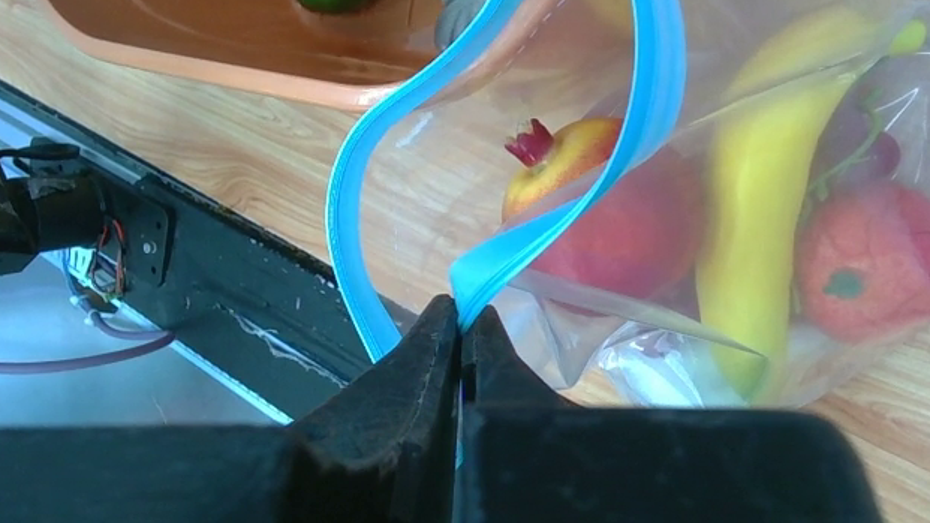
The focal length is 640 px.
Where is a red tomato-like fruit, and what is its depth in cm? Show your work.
Pixel: (881, 242)
Edge pixels: (855, 192), (901, 330)
Span in the image = √((901 − 855)² + (330 − 192)²) = 145 px
Actual span ≈ 6.2 cm
Depth = focal length × actual span ÷ span in the image = 640 × 6.2 ÷ 145 = 27.4 cm
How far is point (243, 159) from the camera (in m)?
0.468
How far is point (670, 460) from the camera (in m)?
0.032
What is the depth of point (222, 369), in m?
0.509
